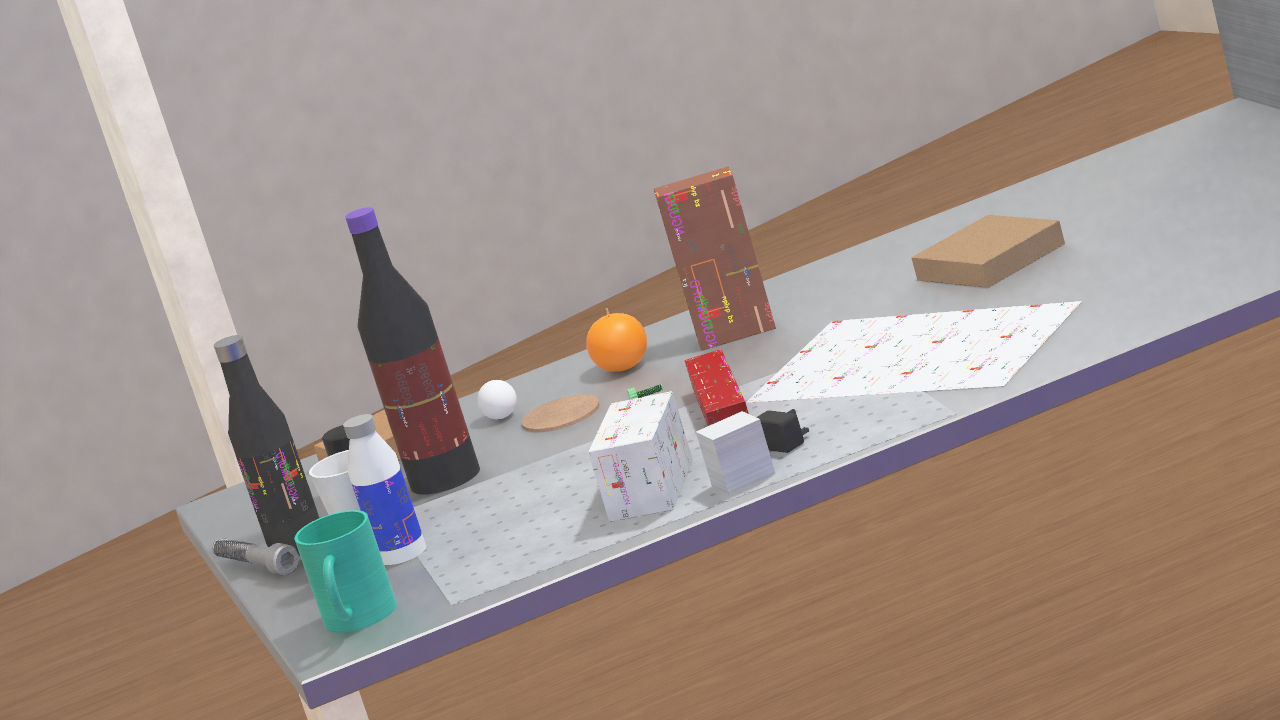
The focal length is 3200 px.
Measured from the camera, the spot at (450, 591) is ten feet away.
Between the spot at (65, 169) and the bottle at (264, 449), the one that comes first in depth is the bottle at (264, 449).
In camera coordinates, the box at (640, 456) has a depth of ten feet.
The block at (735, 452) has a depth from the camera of ten feet.
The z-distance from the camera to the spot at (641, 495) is ten feet.
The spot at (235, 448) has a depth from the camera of eleven feet.
